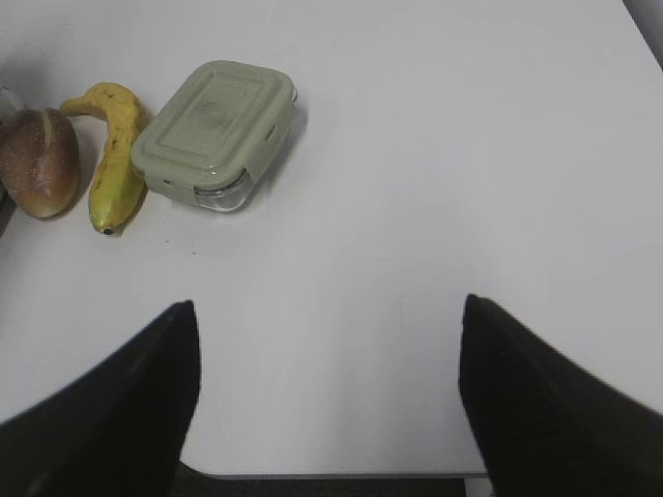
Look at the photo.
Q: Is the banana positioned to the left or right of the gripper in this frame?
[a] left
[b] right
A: [a] left
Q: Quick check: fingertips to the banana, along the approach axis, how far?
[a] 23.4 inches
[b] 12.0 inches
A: [b] 12.0 inches
